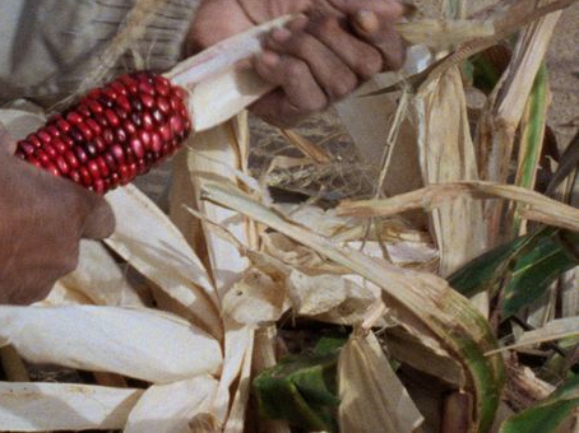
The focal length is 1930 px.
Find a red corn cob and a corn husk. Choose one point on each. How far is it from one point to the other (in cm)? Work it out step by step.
Red corn cob: at (112, 133), depth ≈ 109.3 cm
Corn husk: at (70, 344), depth ≈ 112.4 cm
Difference in the image plane ≈ 12.6 cm
Depth difference = 112.4 - 109.3 = 3.1 cm
Total distance = √(difference in the image plane² + depth difference²) = √(12.6² + 3.1²) = 13.0 cm
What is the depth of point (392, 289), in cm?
108.0
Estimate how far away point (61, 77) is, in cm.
121.2
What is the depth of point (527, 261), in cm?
119.7
